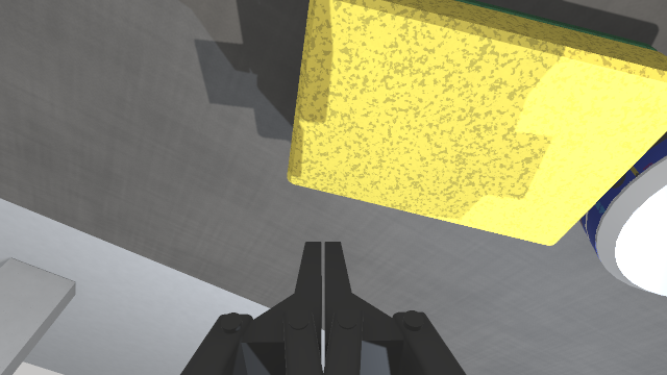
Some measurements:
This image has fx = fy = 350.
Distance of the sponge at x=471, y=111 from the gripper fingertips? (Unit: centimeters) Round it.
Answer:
Approx. 7 cm.
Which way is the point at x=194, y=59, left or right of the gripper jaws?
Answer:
Left.
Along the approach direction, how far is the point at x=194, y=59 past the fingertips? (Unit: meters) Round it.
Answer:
Approx. 0.06 m.
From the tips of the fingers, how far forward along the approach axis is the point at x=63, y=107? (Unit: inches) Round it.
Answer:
Approx. 3 in.
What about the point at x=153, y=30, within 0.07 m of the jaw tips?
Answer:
No.
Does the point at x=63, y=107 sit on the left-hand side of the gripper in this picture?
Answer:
Yes.
